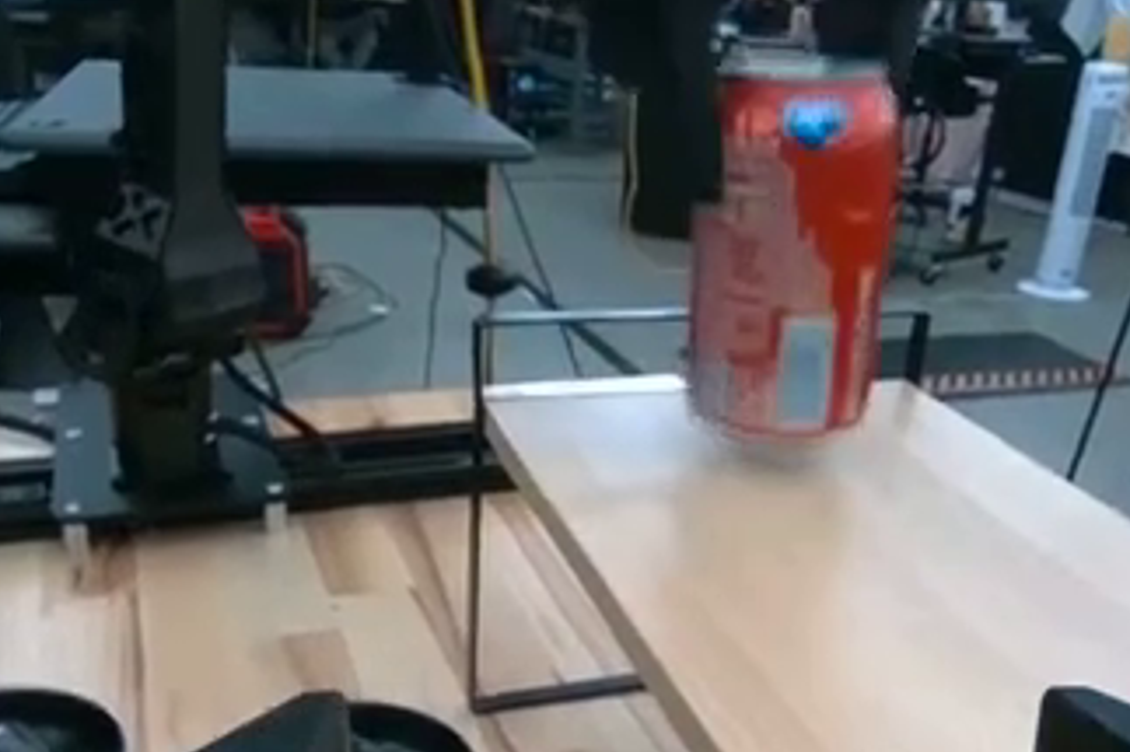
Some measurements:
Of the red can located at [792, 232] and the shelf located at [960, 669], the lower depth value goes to the shelf.
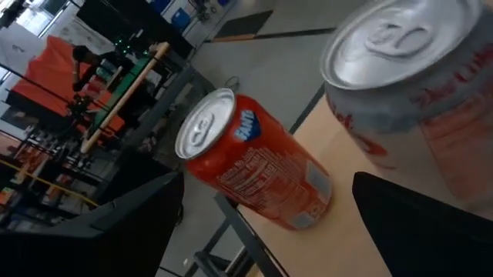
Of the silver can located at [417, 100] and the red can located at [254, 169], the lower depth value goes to the silver can.
